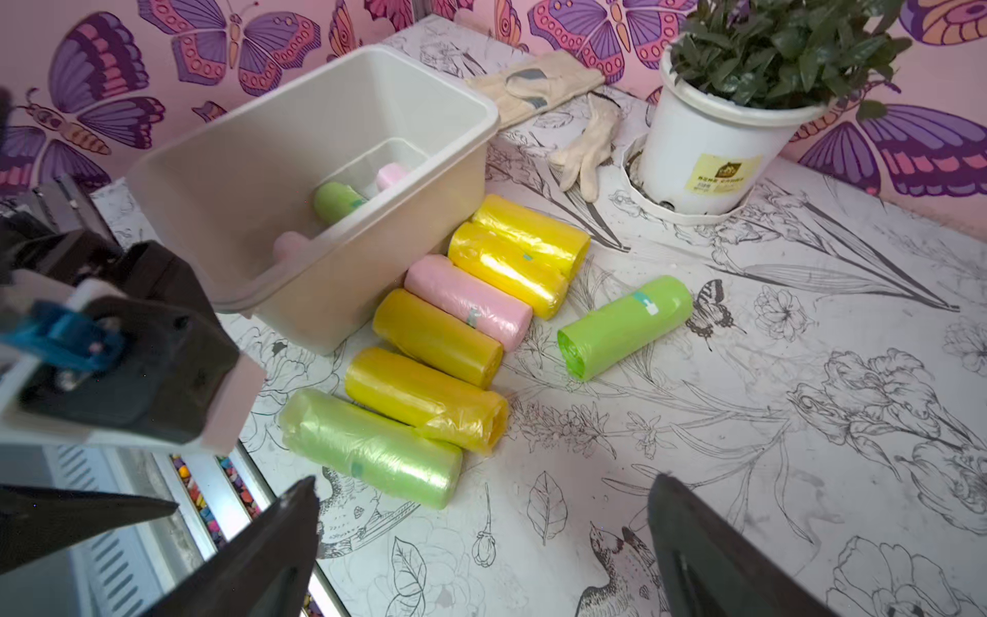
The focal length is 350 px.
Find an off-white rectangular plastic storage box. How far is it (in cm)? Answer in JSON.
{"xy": [331, 288], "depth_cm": 29.5}
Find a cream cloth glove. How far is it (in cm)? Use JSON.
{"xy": [534, 84], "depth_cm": 58.0}
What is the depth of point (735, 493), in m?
0.291
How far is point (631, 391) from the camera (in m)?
0.338
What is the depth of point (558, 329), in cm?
37.5
